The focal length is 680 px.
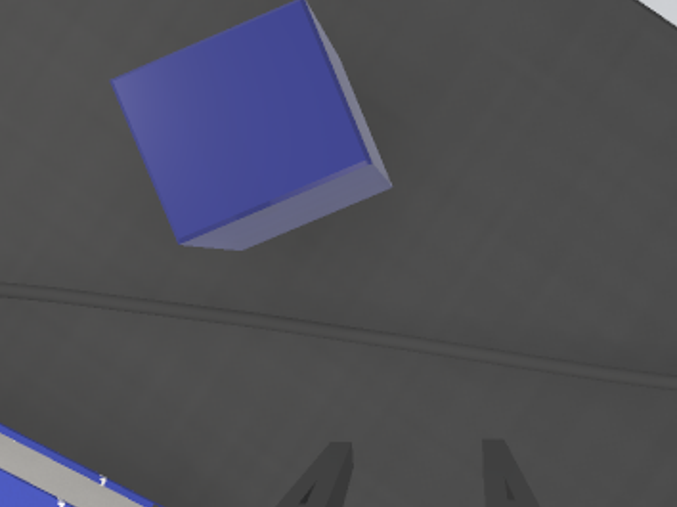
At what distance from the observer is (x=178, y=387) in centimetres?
19.4

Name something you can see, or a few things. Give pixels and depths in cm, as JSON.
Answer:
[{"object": "block", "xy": [251, 131], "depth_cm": 14.8}]

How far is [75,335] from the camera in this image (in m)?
0.20

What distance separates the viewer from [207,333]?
0.633 feet

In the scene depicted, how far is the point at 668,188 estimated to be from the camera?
0.17 m
